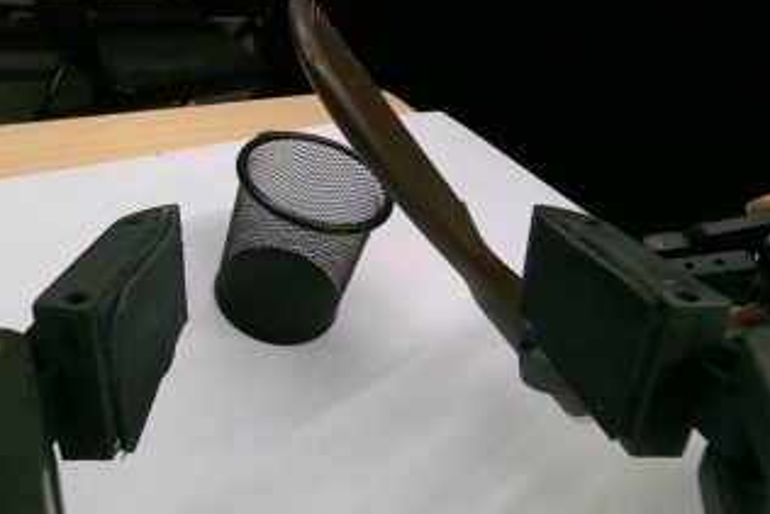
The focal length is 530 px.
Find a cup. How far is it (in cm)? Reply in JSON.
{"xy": [298, 235], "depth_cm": 27.0}
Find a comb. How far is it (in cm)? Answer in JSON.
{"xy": [378, 132], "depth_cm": 14.3}
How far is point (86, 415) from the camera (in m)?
0.075
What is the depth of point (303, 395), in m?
0.304
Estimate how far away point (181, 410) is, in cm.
27.6
